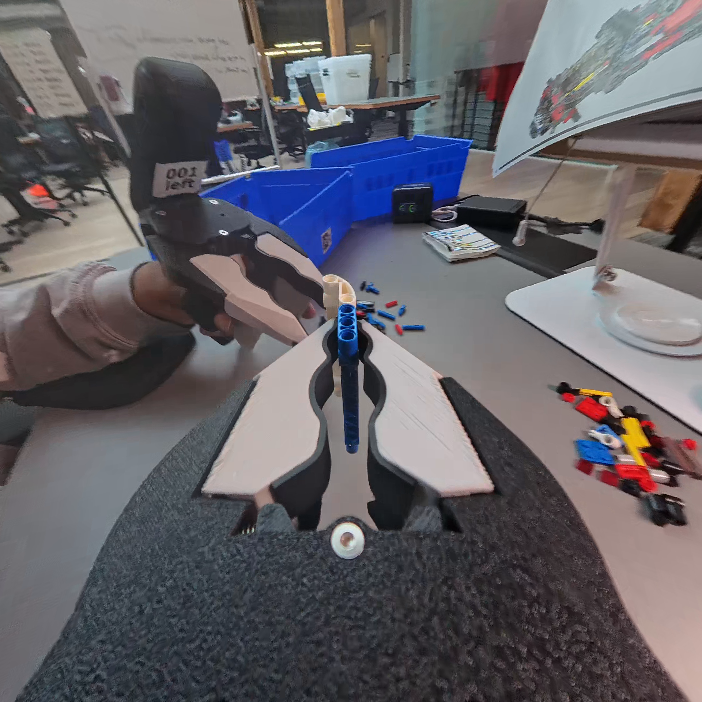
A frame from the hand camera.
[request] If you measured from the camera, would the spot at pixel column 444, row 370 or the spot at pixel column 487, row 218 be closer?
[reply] The spot at pixel column 444, row 370
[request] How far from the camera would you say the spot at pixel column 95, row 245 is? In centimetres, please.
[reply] 282.9 cm
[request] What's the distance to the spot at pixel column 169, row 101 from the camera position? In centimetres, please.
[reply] 16.4 cm
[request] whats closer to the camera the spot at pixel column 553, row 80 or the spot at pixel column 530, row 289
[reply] The spot at pixel column 553, row 80
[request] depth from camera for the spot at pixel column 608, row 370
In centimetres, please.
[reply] 25.1 cm
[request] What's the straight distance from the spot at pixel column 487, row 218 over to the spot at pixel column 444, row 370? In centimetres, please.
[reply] 37.5 cm
